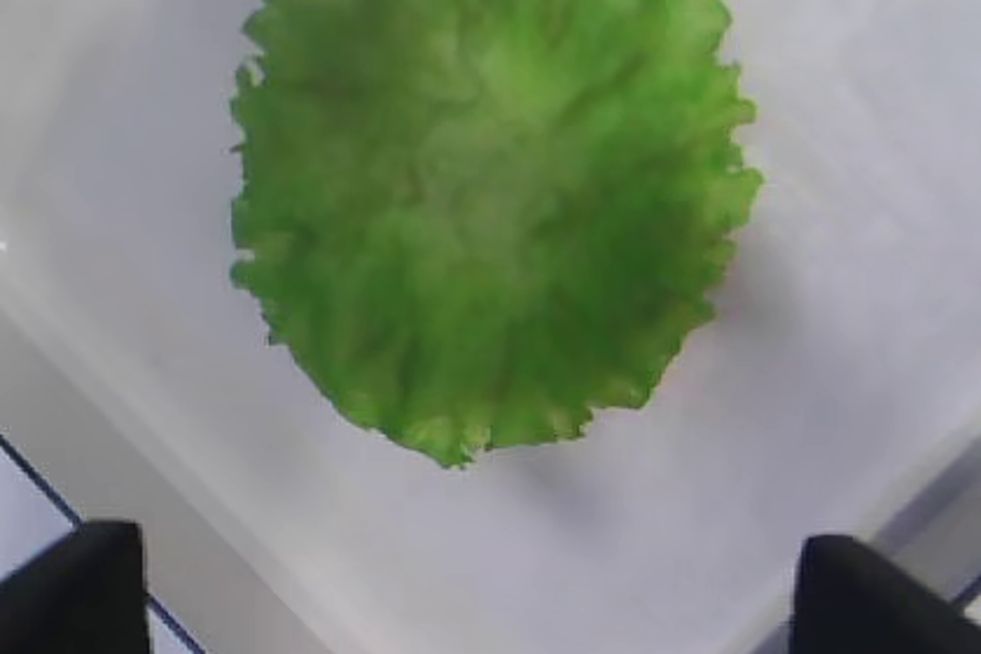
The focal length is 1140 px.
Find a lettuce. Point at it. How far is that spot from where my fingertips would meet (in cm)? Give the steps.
Where the fingertips would meet: at (480, 586), depth ~ 12.2 cm
Lettuce: at (486, 108), depth ~ 22.9 cm
Forward = object depth - fingertip depth = 22.9 - 12.2 = 10.7 cm
Right of the fingertips ~ 0.1 cm
Down from the fingertips ~ -7.4 cm
Distance = sqrt(forward**2 + right**2 + down**2) = sqrt(10.7**2 + 0.1**2 + (-7.4)**2) = 13.0 cm
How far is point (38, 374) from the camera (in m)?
0.301
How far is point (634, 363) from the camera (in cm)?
22.2
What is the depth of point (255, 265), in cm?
25.5
